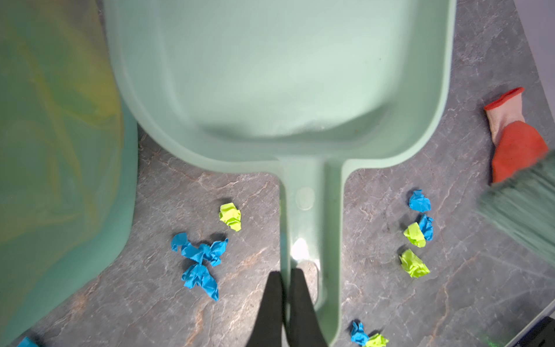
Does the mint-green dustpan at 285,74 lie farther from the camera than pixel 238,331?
no
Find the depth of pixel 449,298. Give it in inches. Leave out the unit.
10.8
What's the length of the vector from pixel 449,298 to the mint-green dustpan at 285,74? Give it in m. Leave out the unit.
0.362
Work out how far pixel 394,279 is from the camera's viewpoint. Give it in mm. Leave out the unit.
258
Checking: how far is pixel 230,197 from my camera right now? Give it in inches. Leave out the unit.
8.7
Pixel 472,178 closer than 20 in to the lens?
yes
